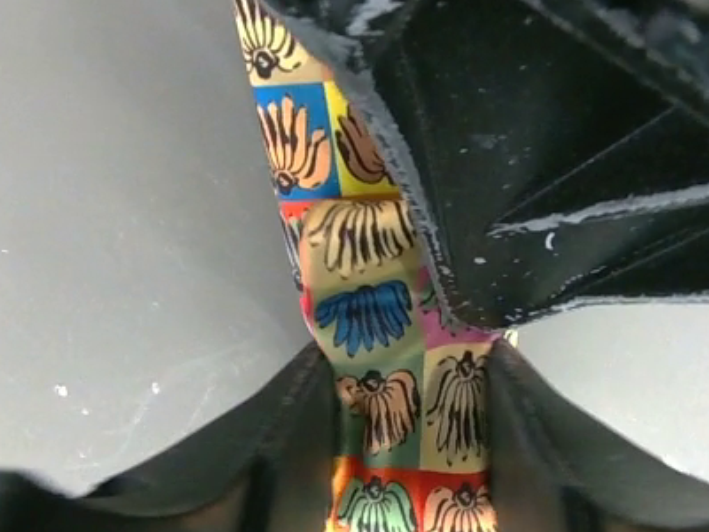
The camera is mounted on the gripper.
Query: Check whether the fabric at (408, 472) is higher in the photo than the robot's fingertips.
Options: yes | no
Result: no
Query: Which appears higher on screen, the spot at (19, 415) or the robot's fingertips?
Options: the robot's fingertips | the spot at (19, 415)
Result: the robot's fingertips
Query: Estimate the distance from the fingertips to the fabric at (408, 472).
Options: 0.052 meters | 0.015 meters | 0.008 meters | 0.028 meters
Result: 0.028 meters
